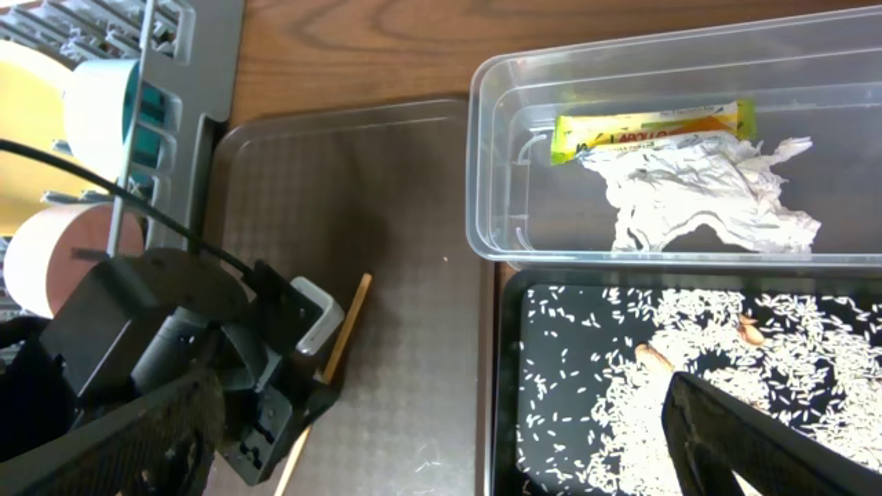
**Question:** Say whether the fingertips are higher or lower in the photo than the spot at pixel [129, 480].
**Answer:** Higher

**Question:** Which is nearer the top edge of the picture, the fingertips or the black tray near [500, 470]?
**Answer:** The fingertips

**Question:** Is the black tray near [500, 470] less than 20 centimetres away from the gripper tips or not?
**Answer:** No

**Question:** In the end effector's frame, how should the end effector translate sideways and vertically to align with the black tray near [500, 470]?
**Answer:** 4.7 centimetres right / 22.1 centimetres down

